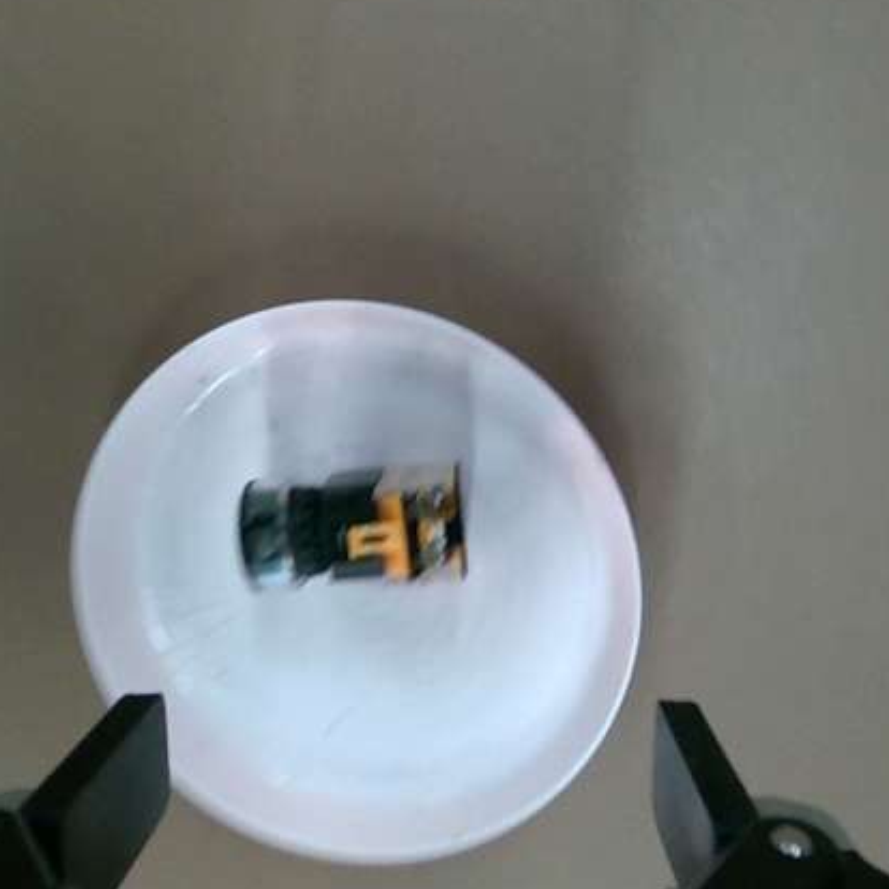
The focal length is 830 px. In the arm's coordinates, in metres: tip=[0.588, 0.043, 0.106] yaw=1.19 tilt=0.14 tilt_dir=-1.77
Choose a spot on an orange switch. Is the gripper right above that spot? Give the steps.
Orange switch: at (355, 527)
Spot straight below the gripper: (482, 553)
Error right in the picture ≈ -0.033 m
Error up in the picture ≈ 0.017 m
Picture right, in the arm's axes = (cos(yaw), sin(yaw)) = (cos(1.19), sin(1.19)) = (0.372, 0.928)
Picture up, in the arm's axes = (-sin(yaw), cos(yaw)) = (-0.928, 0.372)
Move = error right · picture right + error up · picture up = -0.033 · (0.372, 0.928) + 0.017 · (-0.928, 0.372) = (-0.028, -0.024) m
Target = tip + move = (0.588, 0.043) + (-0.028, -0.024) = (0.560, 0.019) m
Length of the move = √((-0.028)² + (-0.024)²) = 0.037 m
Lined up (within 0.02 m)? 0.037 ≥ 0.02, so no
